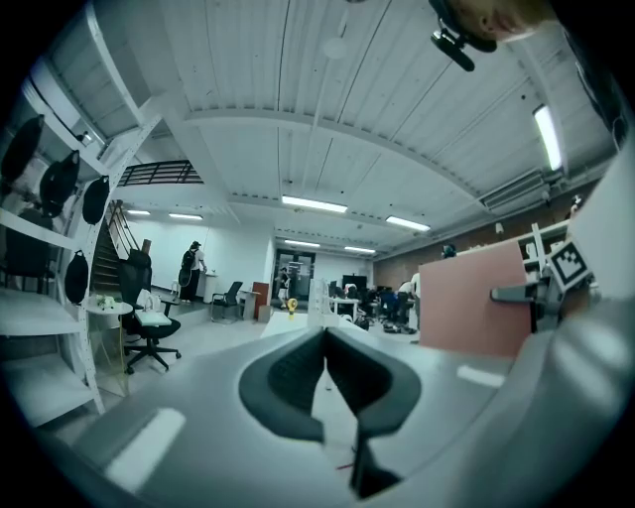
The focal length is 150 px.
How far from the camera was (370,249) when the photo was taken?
5.415m

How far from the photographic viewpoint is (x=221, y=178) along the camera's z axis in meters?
2.503

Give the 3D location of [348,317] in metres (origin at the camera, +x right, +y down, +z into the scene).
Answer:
(0.631, 1.455, 3.286)

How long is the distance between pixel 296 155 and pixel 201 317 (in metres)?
3.777

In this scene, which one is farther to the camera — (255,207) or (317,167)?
(255,207)

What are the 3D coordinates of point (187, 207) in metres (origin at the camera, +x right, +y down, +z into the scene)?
(-4.281, -1.483, 3.711)

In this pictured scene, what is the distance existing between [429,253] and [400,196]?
104.36 inches

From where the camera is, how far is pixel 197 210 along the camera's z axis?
12.658 feet

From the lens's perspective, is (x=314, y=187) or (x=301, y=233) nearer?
(x=314, y=187)

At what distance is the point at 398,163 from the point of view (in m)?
1.959

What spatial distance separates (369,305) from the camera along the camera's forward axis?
14.967ft

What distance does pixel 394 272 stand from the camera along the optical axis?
5.299 metres

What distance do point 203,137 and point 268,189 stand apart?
155.0 cm

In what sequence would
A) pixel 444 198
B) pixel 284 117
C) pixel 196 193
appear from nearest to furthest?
pixel 284 117 → pixel 444 198 → pixel 196 193

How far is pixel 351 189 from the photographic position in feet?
9.041

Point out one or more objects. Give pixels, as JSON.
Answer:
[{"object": "folder", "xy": [471, 303]}]

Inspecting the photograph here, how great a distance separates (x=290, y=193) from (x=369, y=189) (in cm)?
163.4

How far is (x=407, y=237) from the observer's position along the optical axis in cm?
464.2
